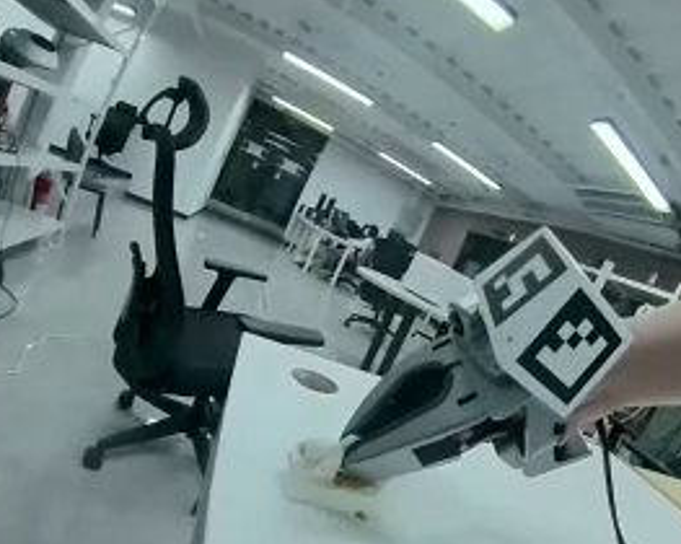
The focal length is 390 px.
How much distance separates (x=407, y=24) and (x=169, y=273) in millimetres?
3689

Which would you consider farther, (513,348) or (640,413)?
(640,413)

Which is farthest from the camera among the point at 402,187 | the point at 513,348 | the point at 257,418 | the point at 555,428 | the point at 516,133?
the point at 402,187

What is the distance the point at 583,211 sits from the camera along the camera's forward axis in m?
4.553

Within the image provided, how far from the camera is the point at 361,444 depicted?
236mm

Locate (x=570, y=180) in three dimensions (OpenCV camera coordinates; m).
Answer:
(2.719, -1.281, 4.358)

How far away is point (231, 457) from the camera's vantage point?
271 mm

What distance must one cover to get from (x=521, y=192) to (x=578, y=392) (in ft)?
19.085

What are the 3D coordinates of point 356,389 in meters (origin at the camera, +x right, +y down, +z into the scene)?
(0.016, 0.148, 0.491)

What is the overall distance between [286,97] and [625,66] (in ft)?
16.713

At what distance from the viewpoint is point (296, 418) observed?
0.364 m

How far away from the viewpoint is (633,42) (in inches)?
80.27

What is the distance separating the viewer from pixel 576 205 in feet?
15.365

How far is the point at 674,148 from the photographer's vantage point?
7.773 ft

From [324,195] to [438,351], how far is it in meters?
6.242

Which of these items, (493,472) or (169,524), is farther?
(169,524)

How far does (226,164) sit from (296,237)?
63.89 inches

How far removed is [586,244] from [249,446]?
5.711 m

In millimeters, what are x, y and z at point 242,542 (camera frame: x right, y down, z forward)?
(-65, 146, 194)

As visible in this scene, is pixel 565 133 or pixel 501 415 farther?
pixel 565 133

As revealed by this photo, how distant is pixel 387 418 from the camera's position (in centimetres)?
25.7

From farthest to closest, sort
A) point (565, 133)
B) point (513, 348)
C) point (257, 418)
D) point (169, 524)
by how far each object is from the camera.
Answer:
point (565, 133), point (169, 524), point (257, 418), point (513, 348)

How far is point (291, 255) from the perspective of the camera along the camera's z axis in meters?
6.497
